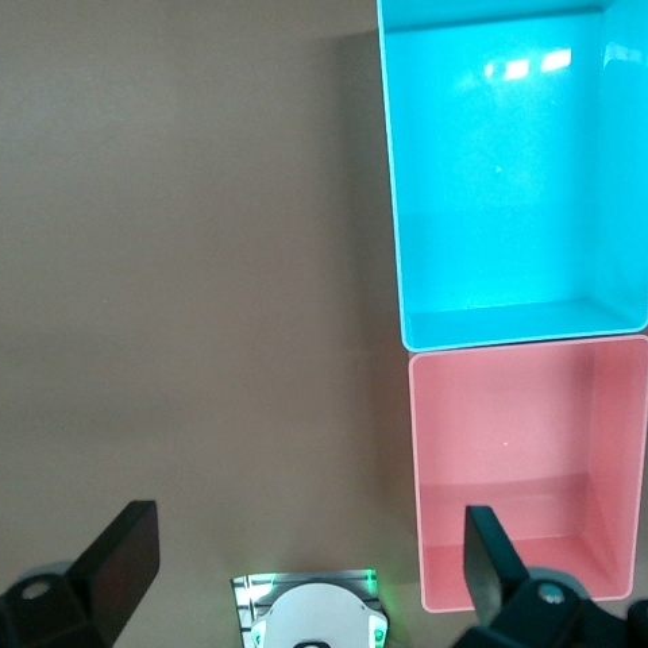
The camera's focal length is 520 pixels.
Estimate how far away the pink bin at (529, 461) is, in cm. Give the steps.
Physical size ≈ 26.1 cm
Opposite edges: (414, 481), (642, 468)
Apparent size = √((642 − 414)² + (481 − 468)²) = 228 px
Depth = focal length × physical size ÷ apparent size = 520 × 26.1 ÷ 228 = 59.5 cm
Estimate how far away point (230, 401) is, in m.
0.64
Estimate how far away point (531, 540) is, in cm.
69.0
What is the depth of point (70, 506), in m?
0.68
